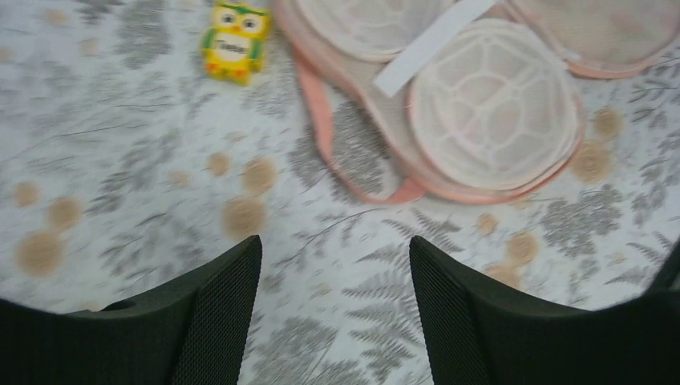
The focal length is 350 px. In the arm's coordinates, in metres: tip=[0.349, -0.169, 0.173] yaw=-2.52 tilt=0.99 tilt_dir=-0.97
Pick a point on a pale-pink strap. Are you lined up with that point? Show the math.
Pale-pink strap: pixel (409, 192)
Spot straight below the gripper: (332, 237)
Error right in the picture ≈ 0.069 m
Error up in the picture ≈ 0.040 m
Picture right, in the arm's axes = (cos(yaw), sin(yaw)) = (cos(-2.52), sin(-2.52)) = (-0.813, -0.582)
Picture up, in the arm's axes = (-sin(yaw), cos(yaw)) = (0.582, -0.813)
Move = error right * picture right + error up * picture up = 0.069 * (-0.813, -0.582) + 0.040 * (0.582, -0.813) = (-0.033, -0.073) m
Target = tip + move = (0.349, -0.169) + (-0.033, -0.073) = (0.316, -0.242) m
Length of the move = sqrt((-0.033)^2 + (-0.073)^2) = 0.080 m
Lined up (within 0.02 m)? 0.080 >= 0.02, so no
